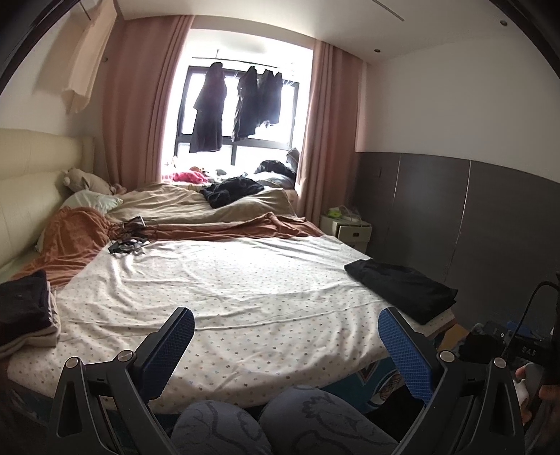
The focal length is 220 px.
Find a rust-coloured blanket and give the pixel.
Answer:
[72, 239]

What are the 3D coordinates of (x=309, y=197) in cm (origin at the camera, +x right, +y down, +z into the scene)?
(25.8, -27.0, 194.0)

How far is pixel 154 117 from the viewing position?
137.3 cm

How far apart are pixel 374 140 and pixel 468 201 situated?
1.156m

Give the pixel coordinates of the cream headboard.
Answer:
(27, 181)

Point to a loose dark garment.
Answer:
(231,190)

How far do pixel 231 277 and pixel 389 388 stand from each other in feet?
1.968

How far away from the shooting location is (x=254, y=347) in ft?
1.288

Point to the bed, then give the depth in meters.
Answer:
(225, 282), 0.659 meters

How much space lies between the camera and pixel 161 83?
1301 mm

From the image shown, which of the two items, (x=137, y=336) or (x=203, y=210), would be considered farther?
(x=203, y=210)

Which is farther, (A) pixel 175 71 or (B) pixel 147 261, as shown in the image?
(A) pixel 175 71

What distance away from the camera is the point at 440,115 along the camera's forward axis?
119.3 centimetres

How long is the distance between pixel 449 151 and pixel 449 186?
0.268 m

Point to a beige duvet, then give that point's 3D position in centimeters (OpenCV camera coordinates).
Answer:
(168, 203), at (-78.5, -18.2, 140.3)

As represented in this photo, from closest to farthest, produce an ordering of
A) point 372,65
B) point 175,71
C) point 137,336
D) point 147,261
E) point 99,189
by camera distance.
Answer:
1. point 137,336
2. point 147,261
3. point 99,189
4. point 175,71
5. point 372,65

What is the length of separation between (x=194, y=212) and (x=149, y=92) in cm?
113.5

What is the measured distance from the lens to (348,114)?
6.310 feet

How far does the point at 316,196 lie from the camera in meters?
1.935

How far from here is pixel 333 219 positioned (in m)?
1.871

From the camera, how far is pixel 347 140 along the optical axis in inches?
78.00

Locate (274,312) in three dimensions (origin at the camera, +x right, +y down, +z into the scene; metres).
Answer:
(-0.014, 0.212, 0.525)
